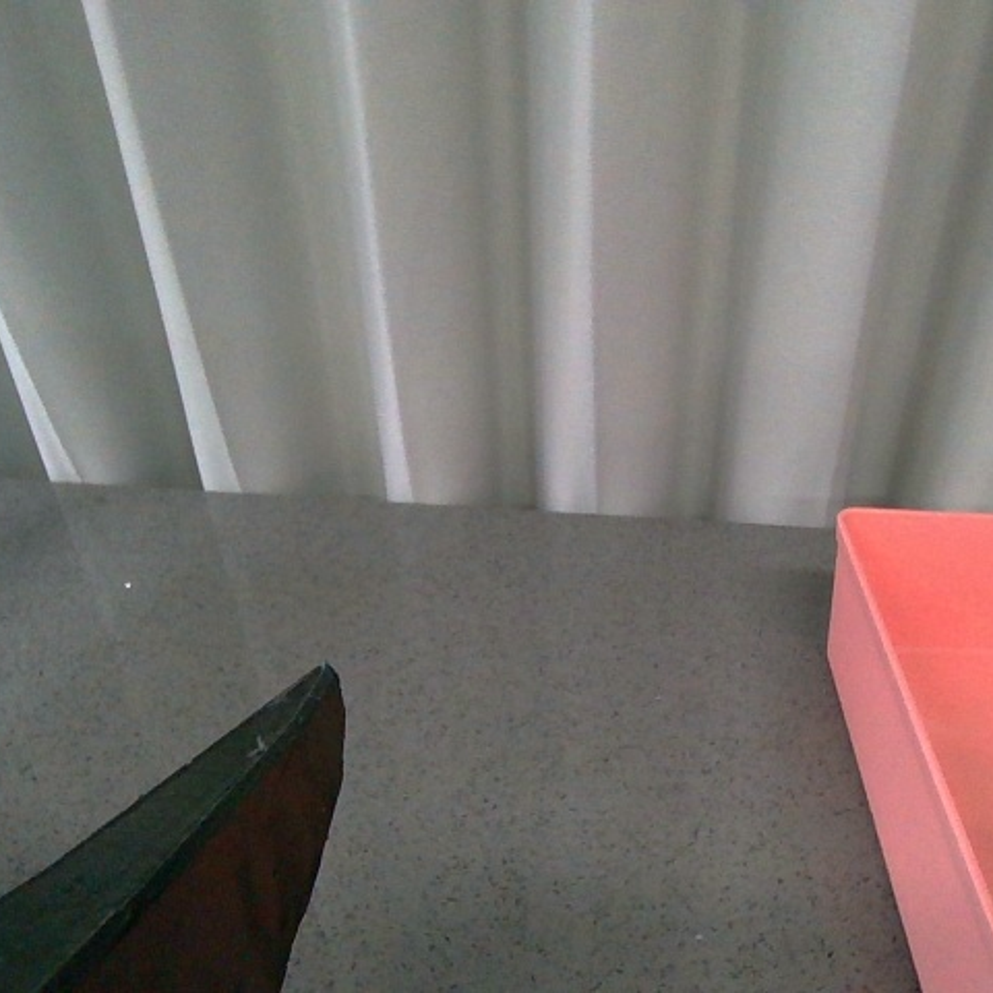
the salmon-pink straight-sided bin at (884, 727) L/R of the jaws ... right
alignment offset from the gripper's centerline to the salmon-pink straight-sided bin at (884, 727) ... 5.1 in right, 8.9 in down
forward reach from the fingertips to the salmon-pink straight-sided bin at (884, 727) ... 8.7 in
